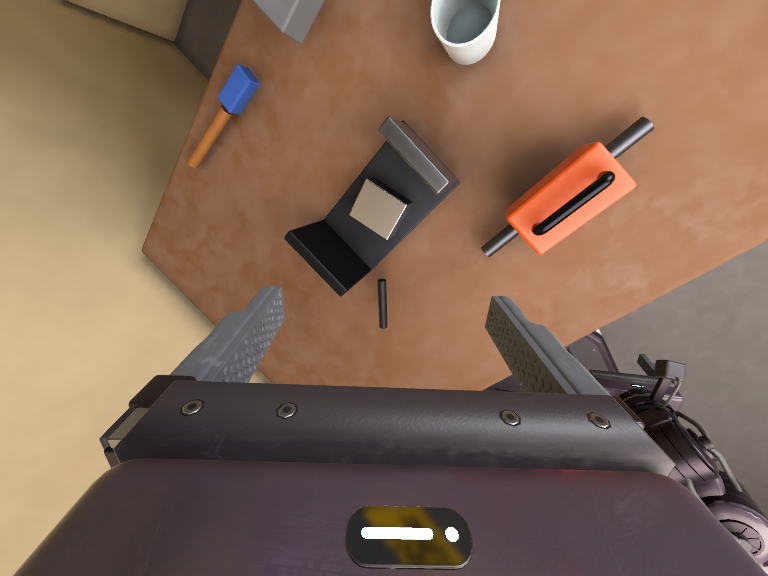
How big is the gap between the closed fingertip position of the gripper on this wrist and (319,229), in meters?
0.271

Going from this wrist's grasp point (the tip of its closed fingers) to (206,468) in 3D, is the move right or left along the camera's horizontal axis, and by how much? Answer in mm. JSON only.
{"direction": "left", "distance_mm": 33}

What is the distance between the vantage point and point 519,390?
3.322ft

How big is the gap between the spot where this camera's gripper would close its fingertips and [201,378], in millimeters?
93

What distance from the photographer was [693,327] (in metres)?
1.009

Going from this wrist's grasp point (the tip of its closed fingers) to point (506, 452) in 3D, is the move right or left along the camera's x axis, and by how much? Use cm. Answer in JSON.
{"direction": "right", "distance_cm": 2.3}

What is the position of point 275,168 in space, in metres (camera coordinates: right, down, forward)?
(-0.156, -0.171, 0.432)

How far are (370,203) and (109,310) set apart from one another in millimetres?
491

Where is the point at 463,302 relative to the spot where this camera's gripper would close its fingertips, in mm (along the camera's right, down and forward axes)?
(108, 9, 250)

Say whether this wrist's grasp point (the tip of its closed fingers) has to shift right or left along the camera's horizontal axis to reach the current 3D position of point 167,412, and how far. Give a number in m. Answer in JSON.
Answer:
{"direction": "left", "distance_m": 0.048}

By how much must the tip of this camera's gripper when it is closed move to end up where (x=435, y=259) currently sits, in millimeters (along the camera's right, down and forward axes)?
(68, -49, 241)

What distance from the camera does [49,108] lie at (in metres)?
0.669

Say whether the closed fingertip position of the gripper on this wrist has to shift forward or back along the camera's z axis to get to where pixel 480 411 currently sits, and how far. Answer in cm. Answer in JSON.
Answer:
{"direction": "back", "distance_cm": 9.4}

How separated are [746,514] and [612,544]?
0.508 meters

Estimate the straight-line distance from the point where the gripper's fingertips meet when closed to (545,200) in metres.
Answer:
0.196

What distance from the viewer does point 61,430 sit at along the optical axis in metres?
0.392

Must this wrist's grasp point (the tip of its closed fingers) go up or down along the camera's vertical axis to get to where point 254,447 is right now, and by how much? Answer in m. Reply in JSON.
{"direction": "down", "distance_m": 0.021}

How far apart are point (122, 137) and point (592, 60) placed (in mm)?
991

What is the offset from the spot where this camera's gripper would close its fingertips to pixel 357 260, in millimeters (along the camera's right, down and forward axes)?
(-39, -49, 258)

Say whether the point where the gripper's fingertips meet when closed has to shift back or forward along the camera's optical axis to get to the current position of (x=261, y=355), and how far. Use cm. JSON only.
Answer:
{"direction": "back", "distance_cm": 3.1}
